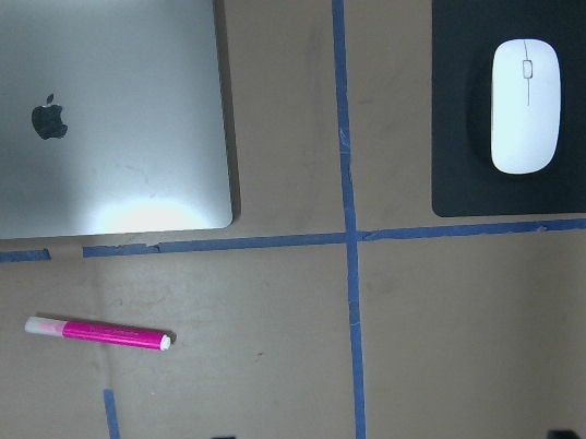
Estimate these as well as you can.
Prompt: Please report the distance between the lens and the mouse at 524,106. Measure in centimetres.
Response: About 42.2 cm from the camera.

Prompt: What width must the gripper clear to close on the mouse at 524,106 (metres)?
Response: Best guess: 0.058 m.

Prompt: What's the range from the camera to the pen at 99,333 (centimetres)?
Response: It's about 46.7 cm away.

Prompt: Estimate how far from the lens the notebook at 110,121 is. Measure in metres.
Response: 0.436 m, roughly.

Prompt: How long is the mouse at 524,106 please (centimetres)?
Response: I'd put the mouse at 524,106 at 11.0 cm.

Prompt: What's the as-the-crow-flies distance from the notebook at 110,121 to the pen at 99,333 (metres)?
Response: I get 0.191 m.

